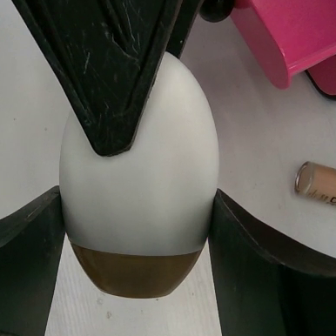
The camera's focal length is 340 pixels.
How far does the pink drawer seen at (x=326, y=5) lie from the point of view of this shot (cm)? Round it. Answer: Maybe 27cm.
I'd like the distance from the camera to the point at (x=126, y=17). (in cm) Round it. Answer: 10cm, roughly.
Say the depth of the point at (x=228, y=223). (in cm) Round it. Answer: The camera is 11cm from the point at (x=228, y=223).
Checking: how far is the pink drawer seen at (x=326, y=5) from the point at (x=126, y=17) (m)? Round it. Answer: About 0.24m.
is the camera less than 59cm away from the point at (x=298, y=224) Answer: yes
